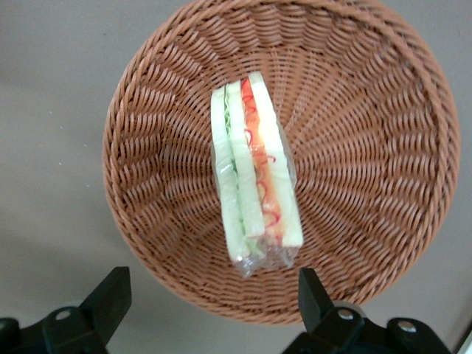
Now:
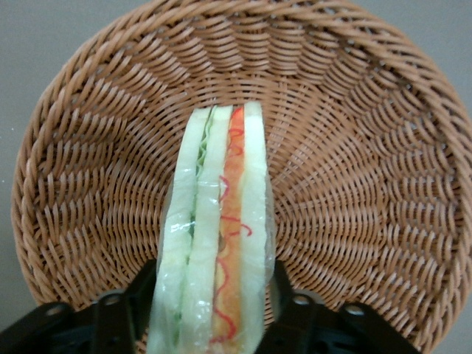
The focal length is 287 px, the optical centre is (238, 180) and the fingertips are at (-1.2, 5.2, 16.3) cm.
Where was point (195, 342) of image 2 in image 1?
[255, 230]
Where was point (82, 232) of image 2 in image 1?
[154, 205]
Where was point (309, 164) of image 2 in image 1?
[309, 108]
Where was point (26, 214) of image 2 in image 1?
[117, 196]
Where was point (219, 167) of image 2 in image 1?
[242, 124]
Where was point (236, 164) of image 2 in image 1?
[253, 118]
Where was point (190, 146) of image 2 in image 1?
[218, 116]
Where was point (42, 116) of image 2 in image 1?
[111, 124]
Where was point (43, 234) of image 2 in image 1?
[131, 210]
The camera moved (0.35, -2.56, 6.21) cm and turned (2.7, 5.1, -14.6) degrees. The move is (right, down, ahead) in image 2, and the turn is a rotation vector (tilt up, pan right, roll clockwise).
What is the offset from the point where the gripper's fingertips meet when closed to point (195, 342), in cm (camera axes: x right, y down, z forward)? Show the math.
Match in image 1: (255, 230)
Lens distortion: small
With the camera's turn undone = (255, 230) rotated by (-2.7, -5.1, 14.6) degrees = (215, 243)
Shift in y = 243 - 342 = -99 px
Pixels from centre = 243 - 180 = 63 px
Depth = (focal length · move down - pixels from centre · move ahead) / shift = (287 · (-2.56) - 63 · 6.21) / (-99) = (-734.72 - 391.23) / (-99) = -1125.95 / (-99) = 11.4 cm
Right of the camera = (x - centre x) · depth / focal length = (195 - 238) · 11.4 / 287 = -1.7 cm
Down from the camera = (y - centre y) · depth / focal length = (342 - 180) · 11.4 / 287 = 6.4 cm
From the fingertips = (right, down, depth) - fingertips = (-1.7, 6.4, 11.4) - (-1.2, 5.2, 16.3) = (-0.5, 1.2, -4.9) cm
Between the fingers? no
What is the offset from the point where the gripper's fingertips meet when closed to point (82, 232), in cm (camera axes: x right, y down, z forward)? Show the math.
Match in image 1: (154, 205)
Lens distortion: small
With the camera's turn undone = (154, 205) rotated by (-2.7, -5.1, 14.6) degrees = (120, 193)
Shift in y = 193 - 232 = -39 px
Pixels from centre = 193 - 180 = 13 px
Depth = (focal length · move down - pixels from centre · move ahead) / shift = (287 · (-2.56) - 13 · 6.21) / (-39) = (-734.72 - 80.73) / (-39) = -815.45 / (-39) = 20.9 cm
Right of the camera = (x - centre x) · depth / focal length = (82 - 238) · 20.9 / 287 = -11.4 cm
Down from the camera = (y - centre y) · depth / focal length = (232 - 180) · 20.9 / 287 = 3.8 cm
From the fingertips = (right, down, depth) - fingertips = (-11.4, 3.8, 20.9) - (-1.2, 5.2, 16.3) = (-10.2, -1.4, 4.6) cm
Between the fingers? no
